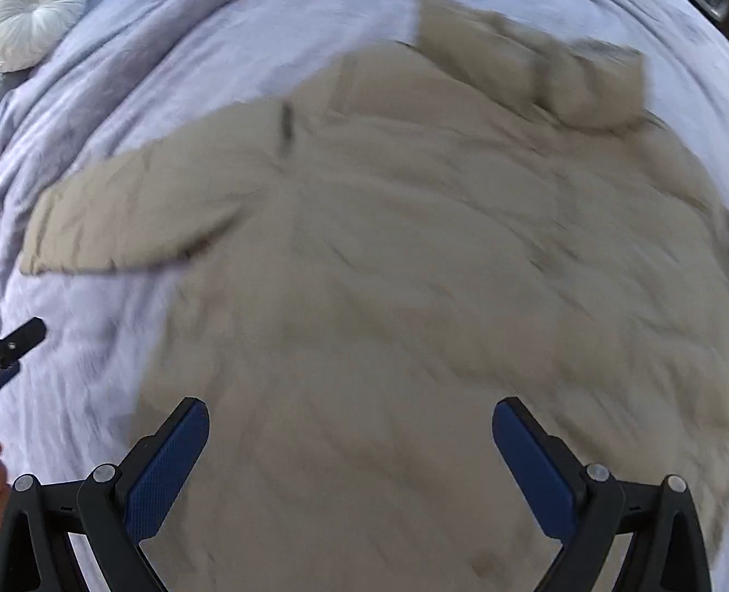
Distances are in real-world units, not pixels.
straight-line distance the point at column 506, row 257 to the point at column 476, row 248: 2.1 centimeters.
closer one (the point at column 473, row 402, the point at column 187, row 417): The point at column 187, row 417.
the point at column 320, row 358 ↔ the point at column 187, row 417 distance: 11.3 centimeters.
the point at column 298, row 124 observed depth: 24.5 centimeters.
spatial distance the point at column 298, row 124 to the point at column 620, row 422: 32.1 centimeters.
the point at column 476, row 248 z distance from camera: 20.7 centimeters.
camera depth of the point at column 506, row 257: 20.4 centimeters.
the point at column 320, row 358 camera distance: 19.9 centimeters.
